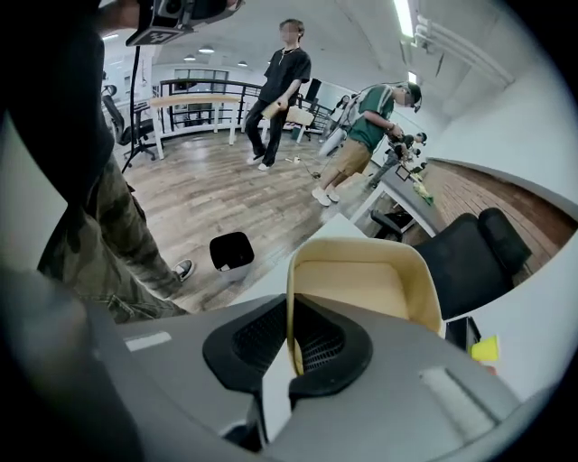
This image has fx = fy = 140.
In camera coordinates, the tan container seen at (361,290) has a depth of 14.4 centimetres.
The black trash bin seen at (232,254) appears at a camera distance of 93.6 centimetres.
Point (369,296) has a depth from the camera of 14.2 centimetres.
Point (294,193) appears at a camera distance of 171.2 centimetres.
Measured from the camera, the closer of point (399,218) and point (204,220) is point (204,220).
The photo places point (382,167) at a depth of 258.5 centimetres.
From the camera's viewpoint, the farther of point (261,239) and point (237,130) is point (237,130).
